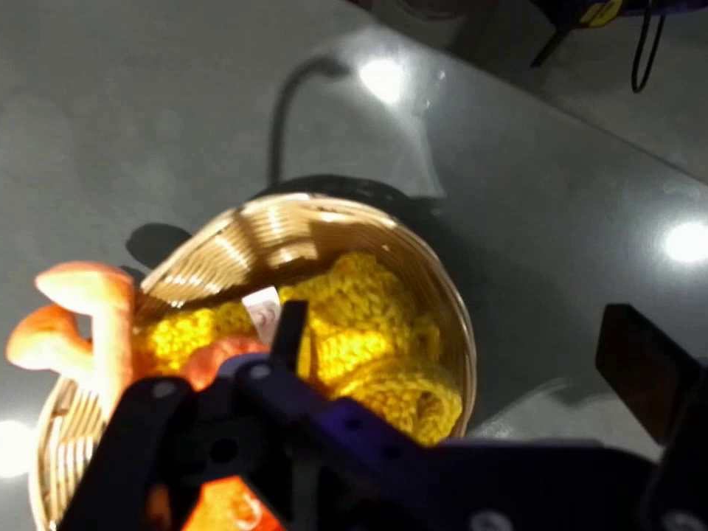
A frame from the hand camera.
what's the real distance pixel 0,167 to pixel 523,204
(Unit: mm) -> 290
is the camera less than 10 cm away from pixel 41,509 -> no
